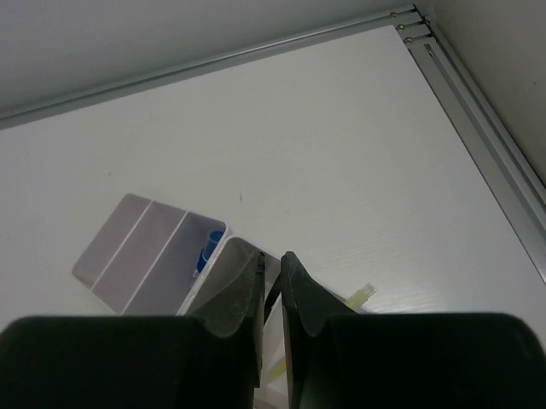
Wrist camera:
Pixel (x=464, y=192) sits 36.8 cm from the camera.
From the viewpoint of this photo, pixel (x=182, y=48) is 51.3 cm away.
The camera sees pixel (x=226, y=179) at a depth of 41.0 cm.
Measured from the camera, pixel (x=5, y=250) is 40.5 cm away.
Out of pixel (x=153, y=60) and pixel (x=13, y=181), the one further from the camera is pixel (x=153, y=60).
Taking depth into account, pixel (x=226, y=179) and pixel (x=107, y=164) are 16.8 cm apart.
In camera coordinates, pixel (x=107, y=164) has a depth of 44.1 cm.
